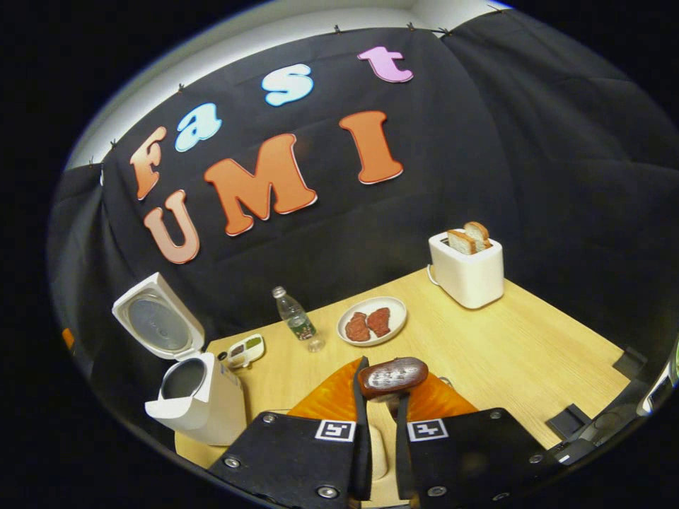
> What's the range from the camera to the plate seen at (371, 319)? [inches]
23.6
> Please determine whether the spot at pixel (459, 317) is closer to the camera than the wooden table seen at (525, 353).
no
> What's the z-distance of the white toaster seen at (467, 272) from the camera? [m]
0.427
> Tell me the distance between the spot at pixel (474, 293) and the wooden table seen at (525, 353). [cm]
20.3
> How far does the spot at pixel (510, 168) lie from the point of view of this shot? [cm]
65.1
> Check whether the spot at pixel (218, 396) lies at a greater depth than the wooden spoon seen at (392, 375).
yes
